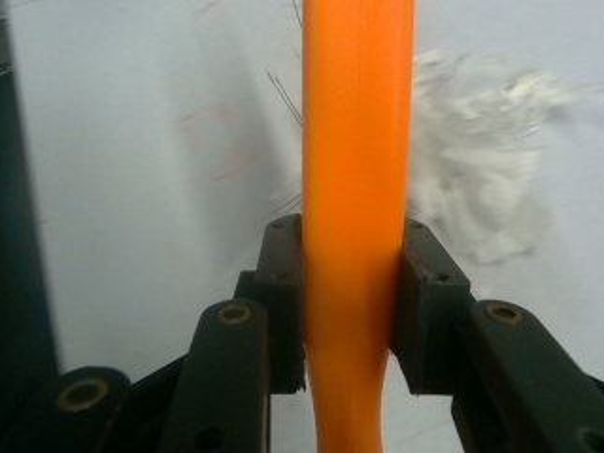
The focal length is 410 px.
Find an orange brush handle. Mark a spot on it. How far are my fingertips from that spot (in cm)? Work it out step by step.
Where the fingertips would meet: at (339, 250), depth ≈ 11.2 cm
Orange brush handle: at (359, 31), depth ≈ 7.6 cm
Ahead = object depth - fingertip depth = 7.6 - 11.2 = -3.6 cm
Right of the fingertips ≈ 0.1 cm
Down from the fingertips ≈ -4.3 cm
Straight-line distance = √(ahead² + right² + down²) = √((-3.6)² + 0.1² + (-4.3)²) = 5.6 cm
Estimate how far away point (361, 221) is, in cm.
8.4
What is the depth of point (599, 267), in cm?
20.5
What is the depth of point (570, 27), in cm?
25.3
